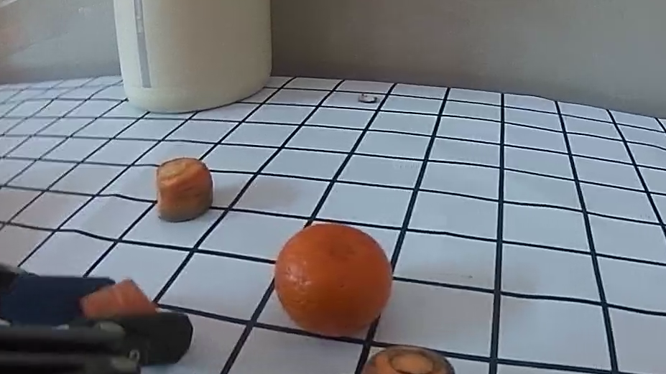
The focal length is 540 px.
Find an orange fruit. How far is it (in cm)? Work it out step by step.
Position in the image: (333, 272)
Edges: (274, 279), (391, 279)
Apparent span = 391 - 274 = 117 px
Actual span ≈ 4.3 cm
Depth = focal length × actual span / apparent span = 540 × 4.3 / 117 = 19.8 cm
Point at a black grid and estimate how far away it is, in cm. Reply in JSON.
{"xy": [600, 265], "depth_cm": 24.9}
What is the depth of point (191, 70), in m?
0.369
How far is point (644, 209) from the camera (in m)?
0.298
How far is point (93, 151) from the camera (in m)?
0.336
